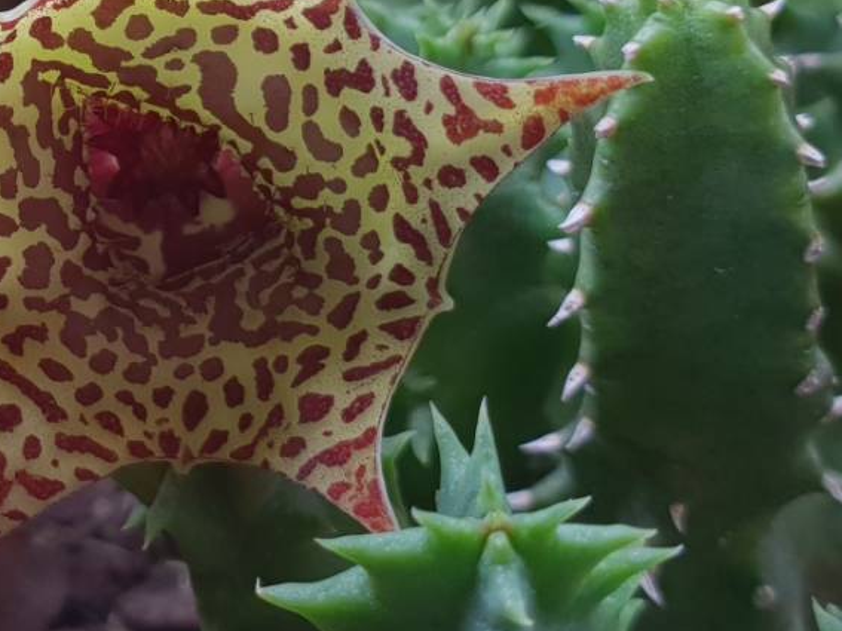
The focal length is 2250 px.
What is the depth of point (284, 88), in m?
0.122
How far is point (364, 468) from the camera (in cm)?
12.2
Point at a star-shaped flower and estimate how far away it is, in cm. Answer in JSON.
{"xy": [186, 210], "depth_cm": 13.1}
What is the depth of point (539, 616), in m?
0.113
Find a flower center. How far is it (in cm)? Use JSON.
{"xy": [165, 190], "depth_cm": 13.0}
